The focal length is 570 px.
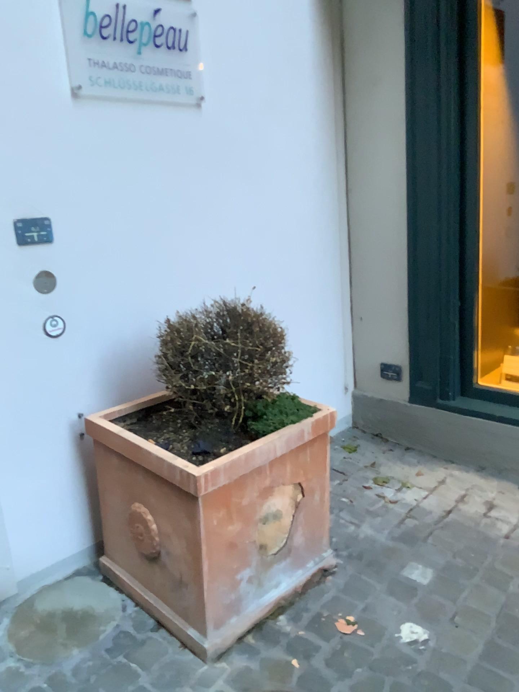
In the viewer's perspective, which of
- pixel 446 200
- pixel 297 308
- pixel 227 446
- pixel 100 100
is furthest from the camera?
pixel 297 308

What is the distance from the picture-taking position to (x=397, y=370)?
270 cm

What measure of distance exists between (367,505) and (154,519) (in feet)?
3.12

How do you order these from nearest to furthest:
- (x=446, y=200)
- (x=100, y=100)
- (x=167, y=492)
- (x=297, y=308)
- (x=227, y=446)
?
(x=167, y=492) < (x=227, y=446) < (x=100, y=100) < (x=446, y=200) < (x=297, y=308)

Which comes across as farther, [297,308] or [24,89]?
[297,308]

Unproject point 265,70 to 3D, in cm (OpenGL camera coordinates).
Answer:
(3, 106, -227)

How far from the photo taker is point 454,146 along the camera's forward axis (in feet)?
7.56

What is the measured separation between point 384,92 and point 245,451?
175 cm

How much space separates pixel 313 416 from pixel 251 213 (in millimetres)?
970

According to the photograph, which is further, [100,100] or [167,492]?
[100,100]

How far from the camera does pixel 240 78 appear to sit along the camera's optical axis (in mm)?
2189

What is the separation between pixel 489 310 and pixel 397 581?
4.17 ft

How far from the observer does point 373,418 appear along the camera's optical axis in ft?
9.32

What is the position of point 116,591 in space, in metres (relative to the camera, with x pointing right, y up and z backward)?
(-0.45, -0.80, -1.80)

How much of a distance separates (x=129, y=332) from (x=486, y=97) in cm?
229

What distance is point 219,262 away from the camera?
7.25ft

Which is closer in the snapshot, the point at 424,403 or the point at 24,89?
the point at 24,89

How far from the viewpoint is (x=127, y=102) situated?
186cm

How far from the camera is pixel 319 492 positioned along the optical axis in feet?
5.83

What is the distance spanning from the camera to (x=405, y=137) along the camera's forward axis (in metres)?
2.41

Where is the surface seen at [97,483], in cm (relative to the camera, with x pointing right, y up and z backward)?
(-52, -47, -184)

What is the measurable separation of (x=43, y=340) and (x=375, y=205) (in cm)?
159

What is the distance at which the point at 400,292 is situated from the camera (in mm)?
2602
